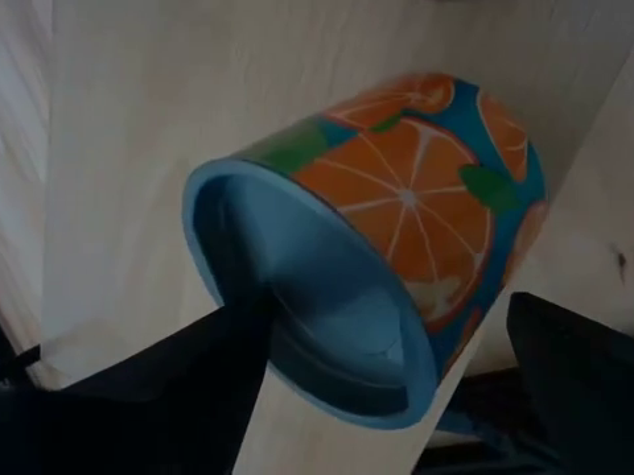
[INFO] which nearer the surface at (209, 232) vs the surface at (44, 40): surface at (209, 232)
[INFO] farther-by the surface at (274, 40) vs the surface at (363, 359) (centimetres): 4.3
[INFO] the surface at (242, 250) range from camera (centimetres): 11.2
[INFO] depth of the surface at (526, 153) (centimetres): 10.8
[INFO] depth at the surface at (189, 60) (centimetres): 16.7
